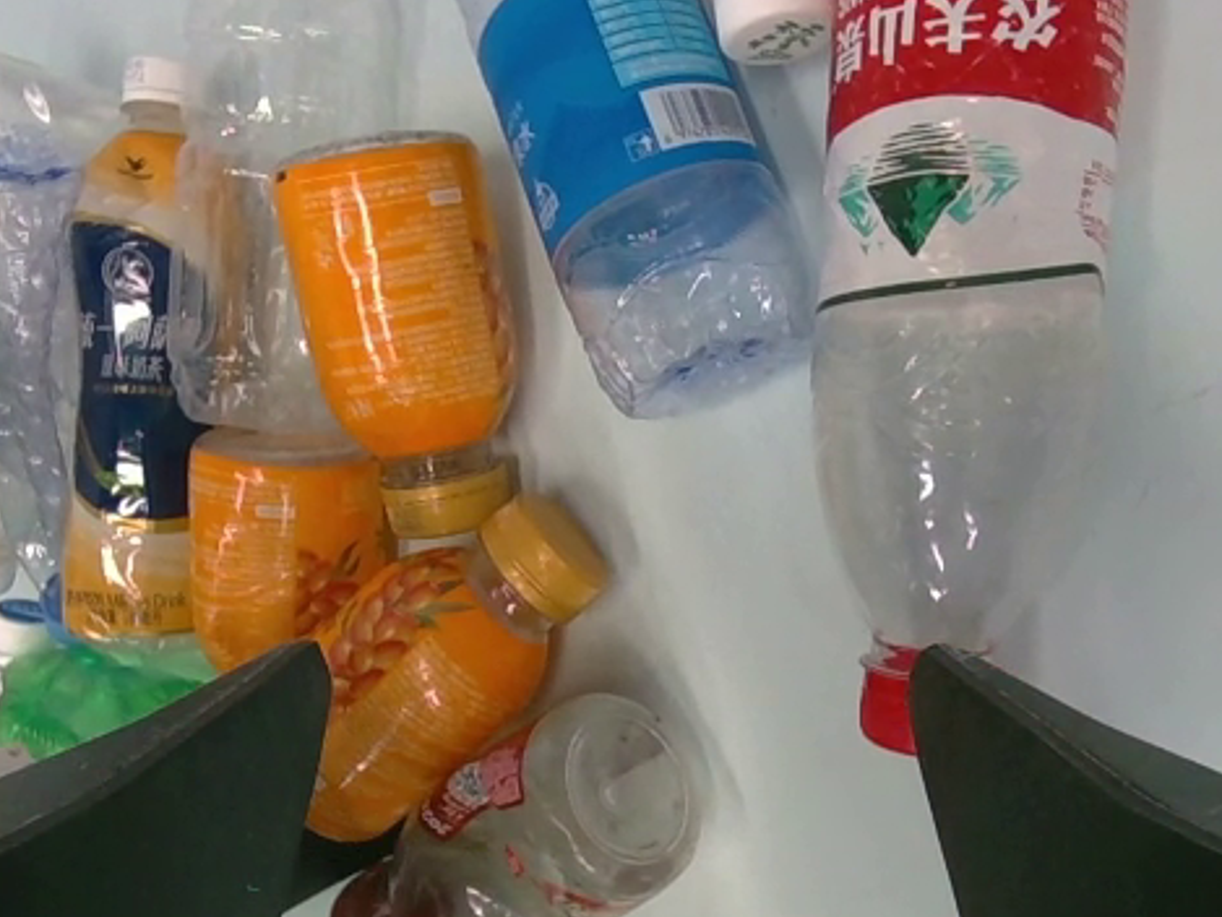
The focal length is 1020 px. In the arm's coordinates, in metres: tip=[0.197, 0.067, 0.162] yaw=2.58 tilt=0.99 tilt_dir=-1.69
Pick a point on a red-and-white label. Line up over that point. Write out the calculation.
Red-and-white label: pixel (980, 24)
Where the gripper would land: (870, 604)
Gap right in the image ≈ 0.032 m
Gap up in the image ≈ 0.117 m
Image right, in the arm's axes = (cos(yaw), sin(yaw)) = (cos(2.58), sin(2.58)) = (-0.846, 0.533)
Image up, in the arm's axes = (-sin(yaw), cos(yaw)) = (-0.533, -0.846)
Move = gap right * image right + gap up * image up = 0.032 * (-0.846, 0.533) + 0.117 * (-0.533, -0.846) = (-0.089, -0.082) m
Target = tip + move = (0.197, 0.067) + (-0.089, -0.082) = (0.108, -0.015) m
Distance to move = sqrt((-0.089)^2 + (-0.082)^2) = 0.121 m
Already lined up (within 0.02 m)? 0.121 >= 0.02, so no
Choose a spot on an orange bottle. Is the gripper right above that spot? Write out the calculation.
Orange bottle: pixel (389, 227)
Where the gripper would land: (870, 604)
Gap right in the image ≈ -0.130 m
Gap up in the image ≈ 0.103 m
Image right, in the arm's axes = (cos(yaw), sin(yaw)) = (cos(2.58), sin(2.58)) = (-0.846, 0.533)
Image up, in the arm's axes = (-sin(yaw), cos(yaw)) = (-0.533, -0.846)
Move = gap right * image right + gap up * image up = -0.130 * (-0.846, 0.533) + 0.103 * (-0.533, -0.846) = (0.055, -0.156) m
Target = tip + move = (0.197, 0.067) + (0.055, -0.156) = (0.252, -0.089) m
Distance to move = sqrt(0.055^2 + (-0.156)^2) = 0.165 m
Lined up (within 0.02 m)? 0.165 >= 0.02, so no
